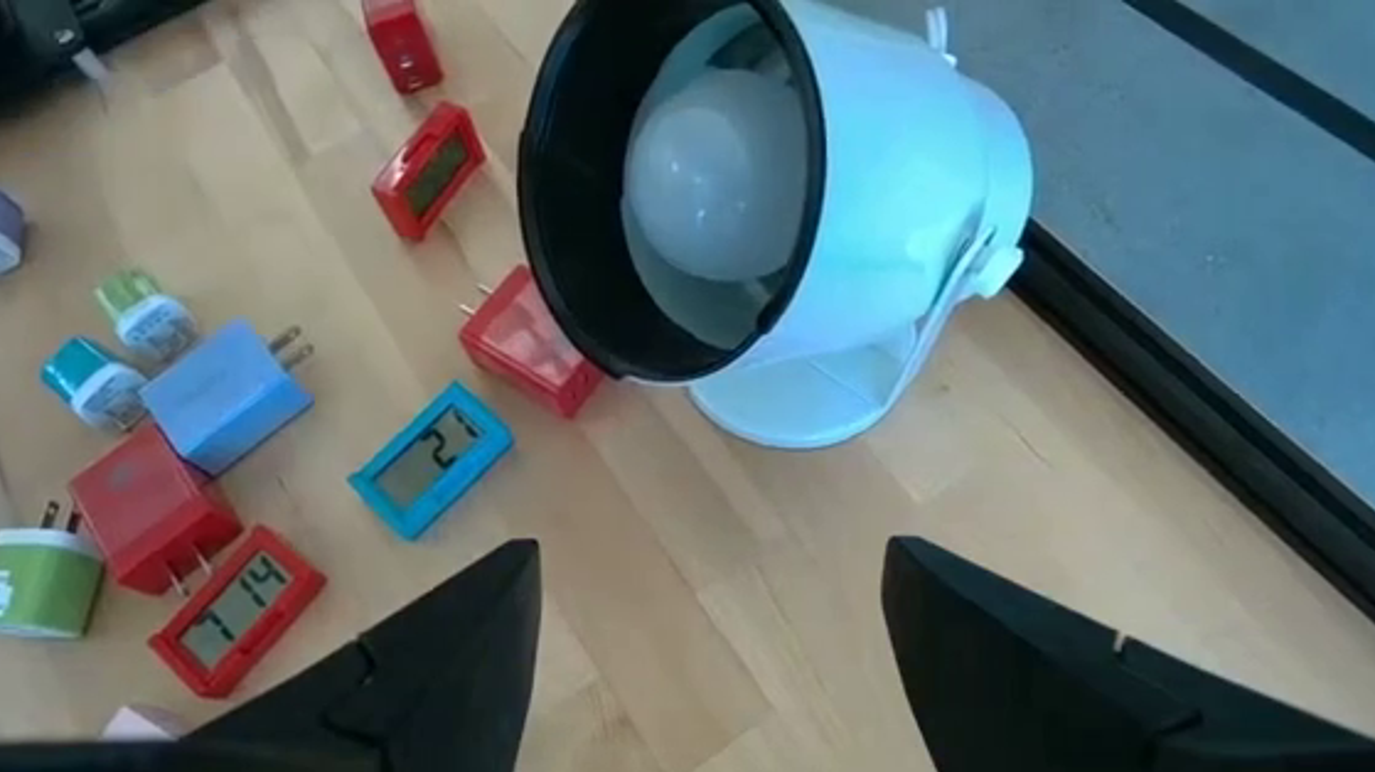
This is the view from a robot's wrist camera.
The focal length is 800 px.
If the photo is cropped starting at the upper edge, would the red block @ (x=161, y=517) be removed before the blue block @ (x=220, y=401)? no
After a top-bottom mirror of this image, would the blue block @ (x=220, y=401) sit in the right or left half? left
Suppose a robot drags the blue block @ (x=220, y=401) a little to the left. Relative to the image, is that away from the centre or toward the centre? away from the centre
